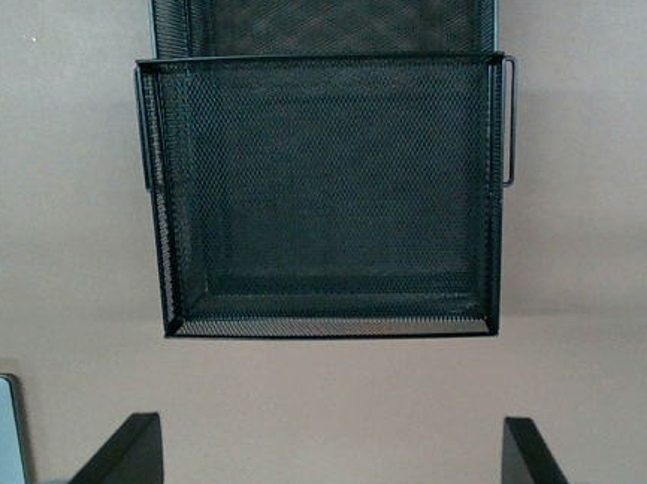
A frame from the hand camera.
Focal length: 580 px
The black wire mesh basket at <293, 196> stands 143 millimeters high.
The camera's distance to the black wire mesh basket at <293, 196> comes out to 546 millimeters.
